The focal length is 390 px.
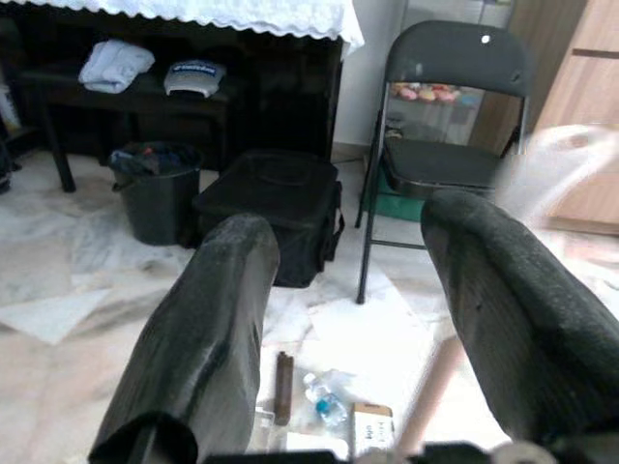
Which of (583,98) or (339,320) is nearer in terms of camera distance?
(339,320)

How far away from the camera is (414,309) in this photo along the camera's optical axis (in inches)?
43.64

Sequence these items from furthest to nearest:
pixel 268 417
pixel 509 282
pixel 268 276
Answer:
1. pixel 268 417
2. pixel 268 276
3. pixel 509 282

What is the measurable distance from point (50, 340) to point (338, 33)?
1114 millimetres

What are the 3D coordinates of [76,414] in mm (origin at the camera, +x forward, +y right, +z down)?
(790, -483, 392)

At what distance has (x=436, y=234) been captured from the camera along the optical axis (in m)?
0.09

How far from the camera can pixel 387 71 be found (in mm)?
1091

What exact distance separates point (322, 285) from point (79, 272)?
70.1cm

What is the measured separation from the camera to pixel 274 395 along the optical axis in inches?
33.43

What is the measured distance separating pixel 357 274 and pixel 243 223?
1.15 metres

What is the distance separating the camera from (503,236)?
7.1cm

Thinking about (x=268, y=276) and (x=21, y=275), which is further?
(x=21, y=275)

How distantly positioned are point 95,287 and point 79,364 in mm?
244

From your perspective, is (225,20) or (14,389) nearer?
(14,389)

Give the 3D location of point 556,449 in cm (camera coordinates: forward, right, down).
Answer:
(6.4, 4.1, 3.8)

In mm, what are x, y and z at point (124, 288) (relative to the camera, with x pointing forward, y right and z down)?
(1064, -516, 177)

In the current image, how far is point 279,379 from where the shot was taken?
0.87m

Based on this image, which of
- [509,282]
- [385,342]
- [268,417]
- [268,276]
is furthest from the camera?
[385,342]

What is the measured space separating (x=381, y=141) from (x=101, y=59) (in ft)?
2.94

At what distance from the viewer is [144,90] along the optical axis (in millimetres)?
1183

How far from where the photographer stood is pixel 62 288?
1.04 m

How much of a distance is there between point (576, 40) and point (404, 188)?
2.679ft

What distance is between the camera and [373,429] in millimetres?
769
